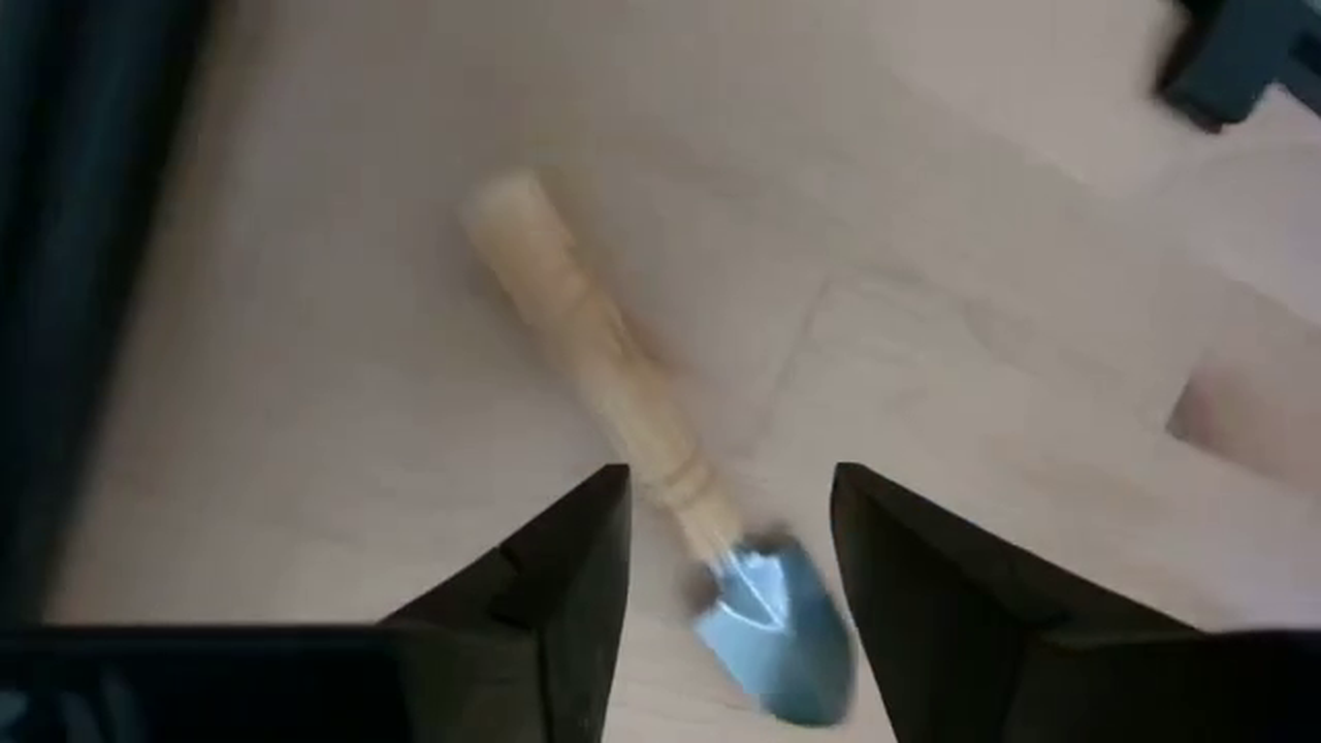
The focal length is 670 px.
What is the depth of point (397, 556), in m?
0.151
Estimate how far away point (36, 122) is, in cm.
10.8
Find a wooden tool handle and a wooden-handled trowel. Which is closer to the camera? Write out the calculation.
Wooden tool handle: pixel (521, 236), depth ≈ 13.7 cm
Wooden-handled trowel: pixel (772, 632), depth ≈ 17.5 cm
Compare the depths: 13.7 < 17.5
Closer: wooden tool handle
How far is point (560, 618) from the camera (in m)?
0.064
